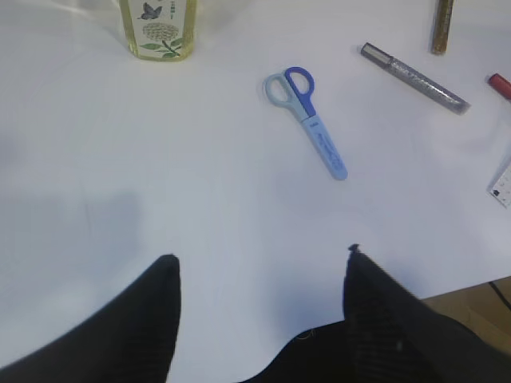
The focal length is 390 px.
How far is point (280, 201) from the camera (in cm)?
36.2
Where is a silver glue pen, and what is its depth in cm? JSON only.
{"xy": [384, 60], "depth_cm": 41.2}
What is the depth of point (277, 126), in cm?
37.9
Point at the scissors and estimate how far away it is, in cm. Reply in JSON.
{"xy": [299, 103], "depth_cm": 38.3}
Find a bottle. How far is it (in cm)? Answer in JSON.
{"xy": [158, 25], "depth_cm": 31.4}
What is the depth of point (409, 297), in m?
0.09
